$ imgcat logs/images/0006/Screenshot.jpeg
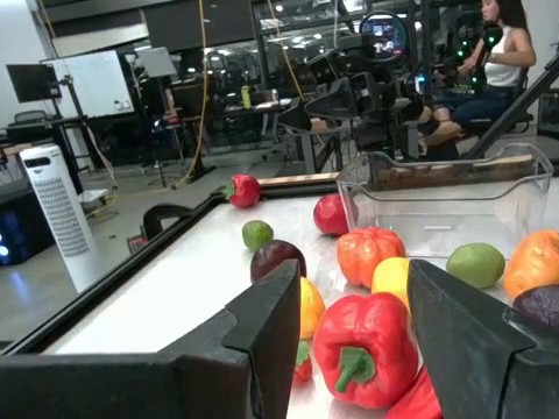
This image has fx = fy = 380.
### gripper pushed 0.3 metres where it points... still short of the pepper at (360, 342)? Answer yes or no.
no

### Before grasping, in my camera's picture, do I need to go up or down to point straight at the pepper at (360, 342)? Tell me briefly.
Down, in the camera frame.

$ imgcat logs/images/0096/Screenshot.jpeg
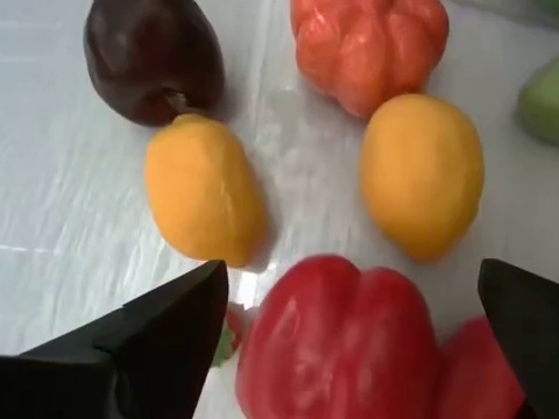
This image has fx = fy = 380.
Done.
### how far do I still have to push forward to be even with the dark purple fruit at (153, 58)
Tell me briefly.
Around 0.089 metres to go.

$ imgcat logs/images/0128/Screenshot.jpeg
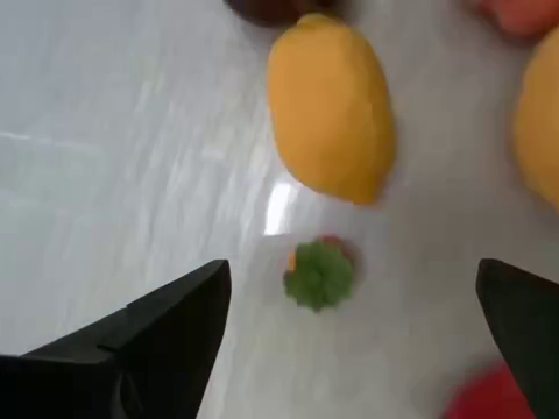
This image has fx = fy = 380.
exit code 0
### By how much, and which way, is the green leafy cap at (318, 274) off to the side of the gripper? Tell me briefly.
About 0.011 metres left, I think.

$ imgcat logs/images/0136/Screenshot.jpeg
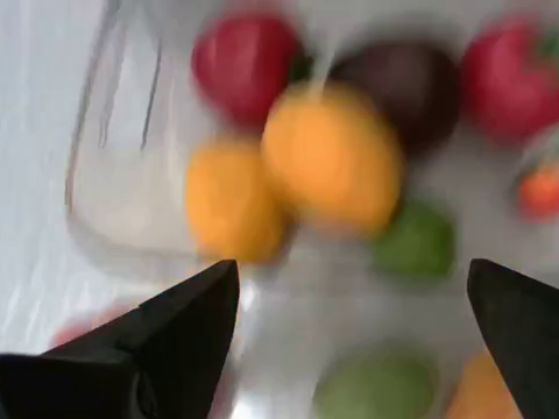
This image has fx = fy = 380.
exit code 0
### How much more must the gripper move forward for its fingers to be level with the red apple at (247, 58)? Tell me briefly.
Close to 0.107 metres.

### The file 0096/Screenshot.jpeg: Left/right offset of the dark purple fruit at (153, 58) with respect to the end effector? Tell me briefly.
That's 0.087 metres left.

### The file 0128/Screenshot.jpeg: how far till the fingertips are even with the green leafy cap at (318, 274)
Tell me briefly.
Approx. 0.059 metres.

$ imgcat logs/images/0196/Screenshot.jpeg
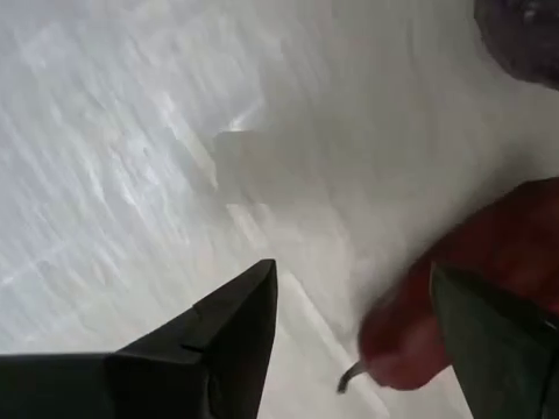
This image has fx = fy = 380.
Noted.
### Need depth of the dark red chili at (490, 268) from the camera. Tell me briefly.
The dark red chili at (490, 268) sits about 0.162 metres away.

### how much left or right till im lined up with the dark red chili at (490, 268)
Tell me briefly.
That's 0.064 metres right.

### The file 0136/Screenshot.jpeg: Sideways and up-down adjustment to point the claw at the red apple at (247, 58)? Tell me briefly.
Shift it 0.046 metres left and 0.064 metres up.

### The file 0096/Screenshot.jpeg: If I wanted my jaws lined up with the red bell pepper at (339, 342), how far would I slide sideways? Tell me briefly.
Should be 0.003 metres left.

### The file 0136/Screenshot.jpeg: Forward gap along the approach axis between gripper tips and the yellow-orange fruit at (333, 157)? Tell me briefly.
I'd say 0.071 metres.

